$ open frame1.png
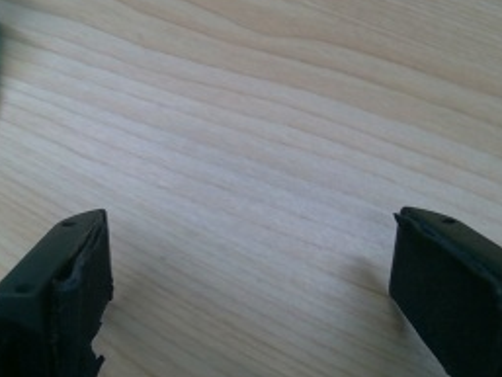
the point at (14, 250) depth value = 0.11m
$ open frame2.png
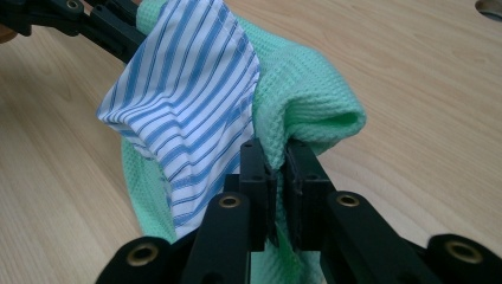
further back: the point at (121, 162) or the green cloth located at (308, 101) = The point at (121, 162)
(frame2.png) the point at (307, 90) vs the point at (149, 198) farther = The point at (149, 198)
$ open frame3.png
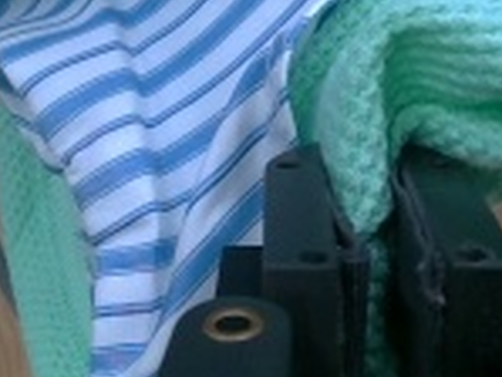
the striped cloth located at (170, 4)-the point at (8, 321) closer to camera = The striped cloth located at (170, 4)
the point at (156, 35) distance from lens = 0.13m
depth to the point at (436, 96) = 0.09m
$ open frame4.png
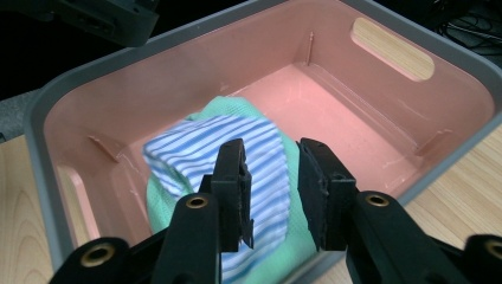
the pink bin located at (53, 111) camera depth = 0.17m
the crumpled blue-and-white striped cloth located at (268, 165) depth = 0.20m
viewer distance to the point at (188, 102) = 0.26m
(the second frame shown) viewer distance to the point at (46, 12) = 0.13m
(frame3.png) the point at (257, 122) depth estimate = 0.11m
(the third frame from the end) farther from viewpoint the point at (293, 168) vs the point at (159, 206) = The point at (159, 206)
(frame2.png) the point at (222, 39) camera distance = 0.11m
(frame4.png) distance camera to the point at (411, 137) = 0.23m
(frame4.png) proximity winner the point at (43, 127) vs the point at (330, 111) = The point at (43, 127)
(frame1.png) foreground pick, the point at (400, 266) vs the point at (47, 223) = The point at (400, 266)
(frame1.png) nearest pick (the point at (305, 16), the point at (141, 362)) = The point at (141, 362)
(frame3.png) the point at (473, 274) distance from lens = 0.07m
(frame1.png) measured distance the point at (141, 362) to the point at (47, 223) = 0.05m
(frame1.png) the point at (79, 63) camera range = 0.14m
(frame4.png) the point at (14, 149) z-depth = 0.25m
